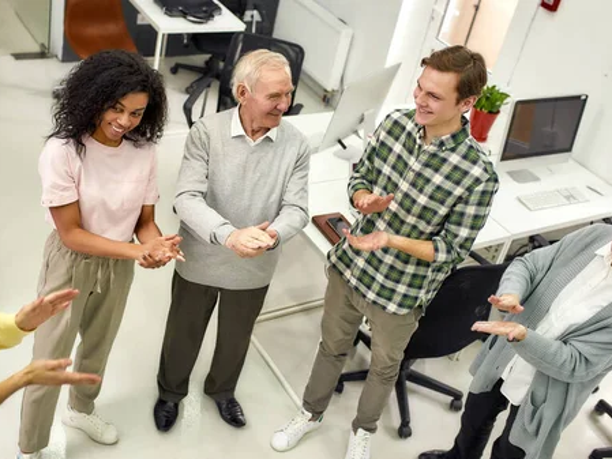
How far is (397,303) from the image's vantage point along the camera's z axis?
8.99ft

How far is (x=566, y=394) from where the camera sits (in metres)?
2.59

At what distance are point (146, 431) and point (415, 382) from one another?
1.27 meters

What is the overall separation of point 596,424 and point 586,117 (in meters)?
1.73

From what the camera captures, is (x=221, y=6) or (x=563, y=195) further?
(x=221, y=6)

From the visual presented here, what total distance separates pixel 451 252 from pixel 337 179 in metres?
1.28

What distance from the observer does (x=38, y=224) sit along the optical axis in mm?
4068

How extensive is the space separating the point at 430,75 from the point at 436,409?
1.79 metres

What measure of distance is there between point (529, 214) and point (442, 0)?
2021mm

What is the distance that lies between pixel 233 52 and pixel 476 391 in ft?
7.85

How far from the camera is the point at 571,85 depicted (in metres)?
4.51

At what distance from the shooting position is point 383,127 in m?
2.67

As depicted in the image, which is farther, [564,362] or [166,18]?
[166,18]

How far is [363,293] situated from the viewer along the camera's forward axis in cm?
280

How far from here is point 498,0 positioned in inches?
199

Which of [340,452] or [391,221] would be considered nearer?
[391,221]

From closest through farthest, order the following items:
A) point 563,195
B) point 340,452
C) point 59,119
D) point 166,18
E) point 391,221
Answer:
1. point 59,119
2. point 391,221
3. point 340,452
4. point 563,195
5. point 166,18

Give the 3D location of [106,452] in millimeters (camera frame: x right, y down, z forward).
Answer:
(-778, 875, 2989)

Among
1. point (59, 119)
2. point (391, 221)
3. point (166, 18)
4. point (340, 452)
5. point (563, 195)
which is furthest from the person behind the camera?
point (166, 18)

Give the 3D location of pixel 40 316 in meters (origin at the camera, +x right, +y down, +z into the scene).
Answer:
(-0.64, 0.21, 1.82)

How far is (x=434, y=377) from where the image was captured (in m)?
3.80

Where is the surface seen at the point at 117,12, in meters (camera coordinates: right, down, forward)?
(-1.22, -1.41, 4.97)

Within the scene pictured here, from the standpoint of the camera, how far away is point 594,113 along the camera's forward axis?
445 cm
